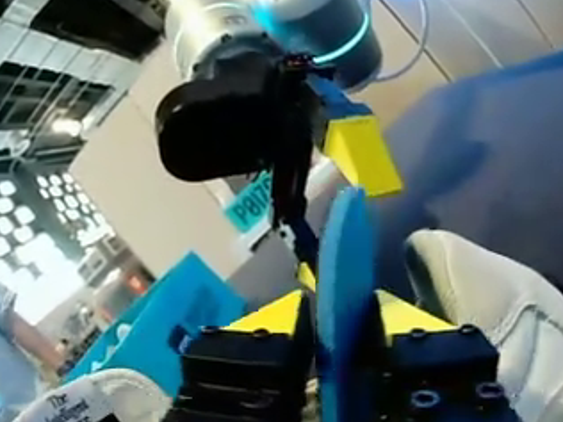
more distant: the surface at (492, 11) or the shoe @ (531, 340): surface at (492, 11)
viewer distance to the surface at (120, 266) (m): 3.95
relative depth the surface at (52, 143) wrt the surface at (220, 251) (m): 4.34
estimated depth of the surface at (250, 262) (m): 0.94
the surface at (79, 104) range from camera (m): 6.71
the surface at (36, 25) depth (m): 4.49
